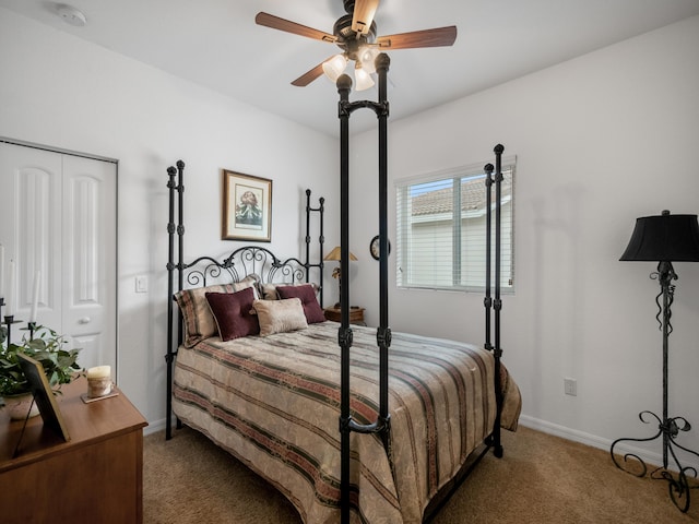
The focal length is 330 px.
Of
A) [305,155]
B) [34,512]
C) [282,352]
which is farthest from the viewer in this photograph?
[305,155]

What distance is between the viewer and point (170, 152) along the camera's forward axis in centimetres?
274

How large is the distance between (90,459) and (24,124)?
2135mm

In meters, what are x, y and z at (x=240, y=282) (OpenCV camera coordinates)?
(-0.98, 0.18, 3.01)

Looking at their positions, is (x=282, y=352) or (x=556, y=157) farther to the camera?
(x=556, y=157)

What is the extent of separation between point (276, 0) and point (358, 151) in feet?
7.15

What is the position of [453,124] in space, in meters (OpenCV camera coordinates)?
(1.00, -1.32, 3.21)

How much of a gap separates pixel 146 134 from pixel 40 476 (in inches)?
93.0

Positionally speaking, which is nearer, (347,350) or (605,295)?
(347,350)

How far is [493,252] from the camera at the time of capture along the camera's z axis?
2.97 m

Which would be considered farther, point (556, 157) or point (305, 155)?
point (305, 155)

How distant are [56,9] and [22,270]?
160 cm

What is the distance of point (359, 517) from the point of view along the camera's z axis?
1329 mm

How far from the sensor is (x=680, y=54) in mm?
2152

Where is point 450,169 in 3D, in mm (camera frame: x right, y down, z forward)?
(977, -893, 3238)

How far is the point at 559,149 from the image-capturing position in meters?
2.61

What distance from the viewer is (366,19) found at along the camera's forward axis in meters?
1.64

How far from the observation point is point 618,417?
7.75ft

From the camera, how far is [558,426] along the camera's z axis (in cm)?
260

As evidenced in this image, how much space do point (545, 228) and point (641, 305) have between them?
0.81 metres

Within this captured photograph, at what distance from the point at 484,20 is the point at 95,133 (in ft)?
8.97

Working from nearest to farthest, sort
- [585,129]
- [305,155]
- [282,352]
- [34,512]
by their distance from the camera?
[34,512] → [282,352] → [585,129] → [305,155]

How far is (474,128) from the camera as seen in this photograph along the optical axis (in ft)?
10.1
